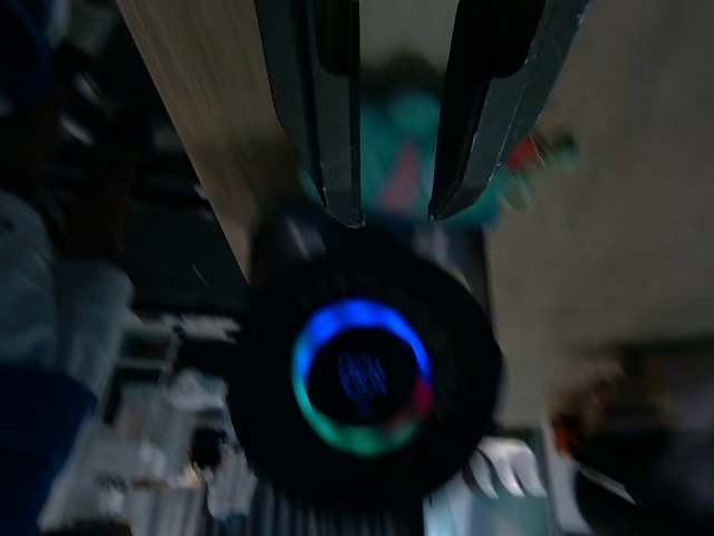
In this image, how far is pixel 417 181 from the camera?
0.695 feet

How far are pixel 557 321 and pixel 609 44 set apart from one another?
1.100 ft

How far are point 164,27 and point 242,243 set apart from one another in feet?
0.565

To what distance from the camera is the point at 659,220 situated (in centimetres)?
30.0

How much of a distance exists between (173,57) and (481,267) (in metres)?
0.197

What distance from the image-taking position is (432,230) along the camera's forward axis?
0.812 feet

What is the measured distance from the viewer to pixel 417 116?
0.195 meters

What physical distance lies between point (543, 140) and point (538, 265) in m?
0.148

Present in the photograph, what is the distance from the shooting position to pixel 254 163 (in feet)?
0.847

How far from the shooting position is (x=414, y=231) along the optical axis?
0.820ft

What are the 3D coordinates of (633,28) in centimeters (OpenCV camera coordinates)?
(11.1, -10.0, 18.1)

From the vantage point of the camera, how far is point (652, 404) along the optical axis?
1.671ft

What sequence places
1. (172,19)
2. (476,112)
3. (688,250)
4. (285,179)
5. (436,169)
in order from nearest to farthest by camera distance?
(476,112)
(436,169)
(172,19)
(285,179)
(688,250)

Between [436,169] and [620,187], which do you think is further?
[620,187]

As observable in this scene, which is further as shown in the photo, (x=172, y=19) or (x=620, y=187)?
(x=620, y=187)

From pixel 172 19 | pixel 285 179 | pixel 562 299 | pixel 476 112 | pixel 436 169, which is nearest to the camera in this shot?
pixel 476 112

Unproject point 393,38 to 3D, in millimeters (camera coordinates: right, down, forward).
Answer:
(15, -97, 183)

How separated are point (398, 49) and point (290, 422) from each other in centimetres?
18.7

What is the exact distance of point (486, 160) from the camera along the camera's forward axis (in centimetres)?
8.1

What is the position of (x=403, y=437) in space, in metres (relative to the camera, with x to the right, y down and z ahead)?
(0.024, 0.084, 0.231)

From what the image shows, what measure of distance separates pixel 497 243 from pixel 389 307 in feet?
0.445

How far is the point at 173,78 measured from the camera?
0.679 ft
